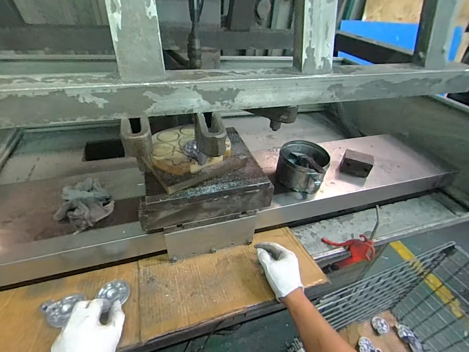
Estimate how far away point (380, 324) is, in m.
1.147
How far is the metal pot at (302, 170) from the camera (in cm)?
69.8
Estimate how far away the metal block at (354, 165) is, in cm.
75.7
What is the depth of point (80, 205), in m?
0.536
